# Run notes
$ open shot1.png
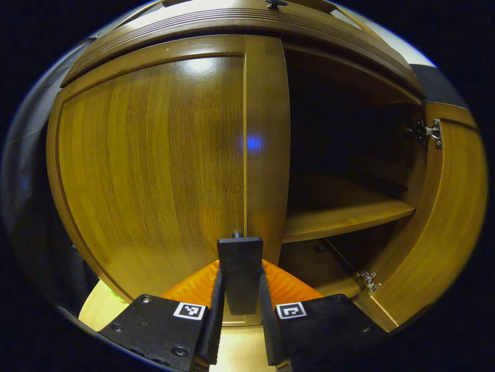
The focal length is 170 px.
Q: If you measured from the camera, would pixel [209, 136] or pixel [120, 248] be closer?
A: pixel [209, 136]
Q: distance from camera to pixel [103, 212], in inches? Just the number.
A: 6
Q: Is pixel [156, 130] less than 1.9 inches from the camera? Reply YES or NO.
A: NO
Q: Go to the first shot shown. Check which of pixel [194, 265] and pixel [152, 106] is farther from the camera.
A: pixel [194, 265]
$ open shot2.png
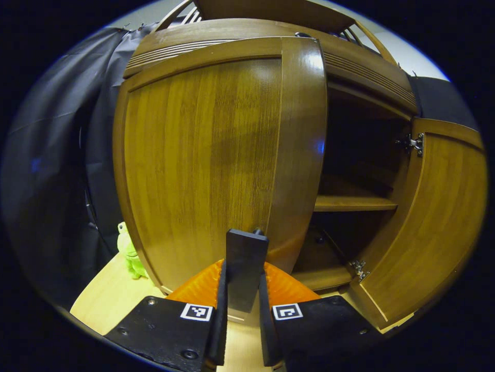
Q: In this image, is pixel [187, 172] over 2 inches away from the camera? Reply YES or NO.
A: YES
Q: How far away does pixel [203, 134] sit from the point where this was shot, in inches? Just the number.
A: 5
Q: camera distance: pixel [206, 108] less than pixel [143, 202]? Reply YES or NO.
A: YES
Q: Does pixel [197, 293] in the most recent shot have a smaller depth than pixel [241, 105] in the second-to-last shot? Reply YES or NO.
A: YES
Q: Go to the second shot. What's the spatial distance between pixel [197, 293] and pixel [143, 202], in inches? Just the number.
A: 6
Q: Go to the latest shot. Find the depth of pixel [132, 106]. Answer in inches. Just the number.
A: 5
